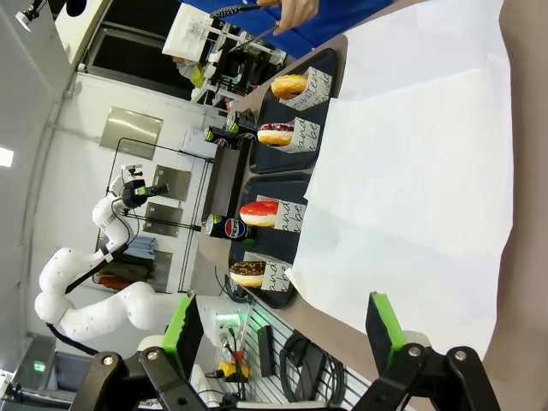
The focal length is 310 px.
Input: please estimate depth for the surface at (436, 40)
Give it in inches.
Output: 13.1 in
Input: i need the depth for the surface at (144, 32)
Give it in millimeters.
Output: 3895 mm
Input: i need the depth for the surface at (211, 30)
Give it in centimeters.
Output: 242.5 cm
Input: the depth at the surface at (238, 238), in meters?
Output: 0.711 m
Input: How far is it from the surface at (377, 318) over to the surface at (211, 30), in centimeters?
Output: 291.4 cm
